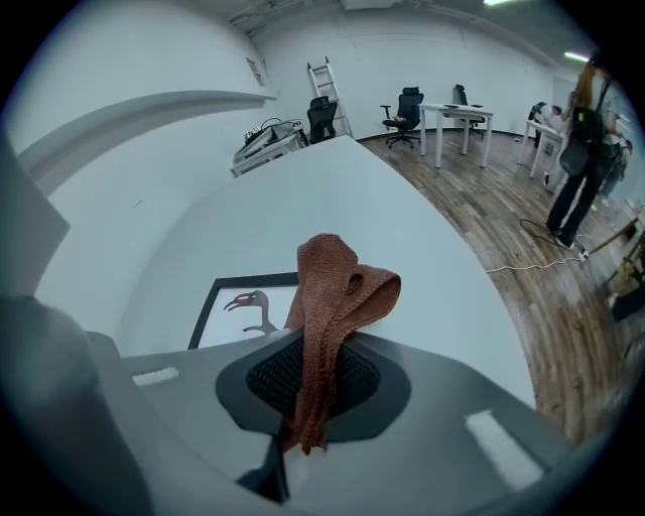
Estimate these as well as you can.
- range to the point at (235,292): 174mm.
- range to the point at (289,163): 520mm.
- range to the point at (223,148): 1067mm.
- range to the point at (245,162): 1147mm.
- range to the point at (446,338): 90mm.
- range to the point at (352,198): 233mm.
